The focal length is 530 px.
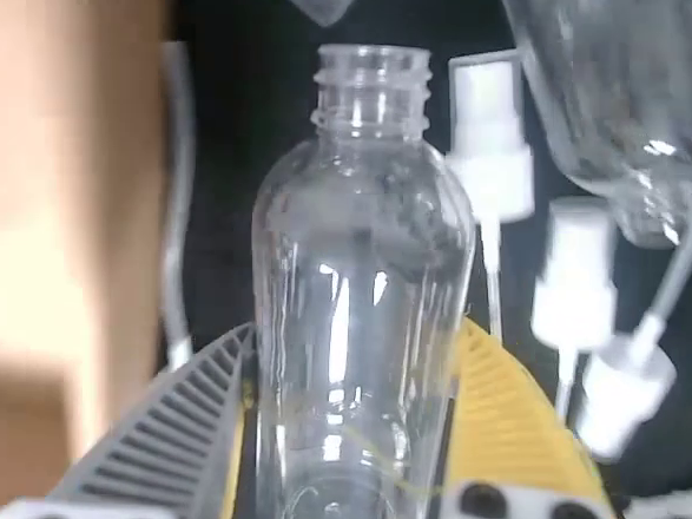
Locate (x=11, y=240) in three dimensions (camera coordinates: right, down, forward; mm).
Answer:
(-116, -7, 184)

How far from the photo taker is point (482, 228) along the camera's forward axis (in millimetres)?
161

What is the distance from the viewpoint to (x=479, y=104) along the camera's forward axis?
0.470 ft

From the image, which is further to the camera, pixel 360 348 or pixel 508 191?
pixel 508 191

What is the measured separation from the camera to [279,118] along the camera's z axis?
0.15 meters

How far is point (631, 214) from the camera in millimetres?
157

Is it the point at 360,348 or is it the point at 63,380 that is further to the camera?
the point at 63,380

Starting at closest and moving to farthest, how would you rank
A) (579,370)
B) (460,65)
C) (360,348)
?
(360,348) → (460,65) → (579,370)

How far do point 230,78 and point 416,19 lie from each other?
2.06 inches

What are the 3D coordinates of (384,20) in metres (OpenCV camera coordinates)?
(0.010, -0.062, 0.141)

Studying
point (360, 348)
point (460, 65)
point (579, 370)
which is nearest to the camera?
point (360, 348)

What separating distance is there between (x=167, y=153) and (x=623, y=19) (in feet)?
0.41

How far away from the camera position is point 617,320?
0.18 meters

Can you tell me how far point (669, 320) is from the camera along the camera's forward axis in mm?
176

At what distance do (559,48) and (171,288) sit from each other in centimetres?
13.2

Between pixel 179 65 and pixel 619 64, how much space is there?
0.379ft

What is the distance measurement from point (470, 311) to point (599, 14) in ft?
0.29

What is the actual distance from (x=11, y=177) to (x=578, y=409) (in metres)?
0.20

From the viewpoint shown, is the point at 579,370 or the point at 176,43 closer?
the point at 176,43

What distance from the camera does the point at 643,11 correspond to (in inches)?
5.22

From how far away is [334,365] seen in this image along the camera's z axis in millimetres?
103

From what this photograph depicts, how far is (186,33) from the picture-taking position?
14.4 centimetres

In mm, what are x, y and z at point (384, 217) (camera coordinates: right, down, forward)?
(7, -8, 97)
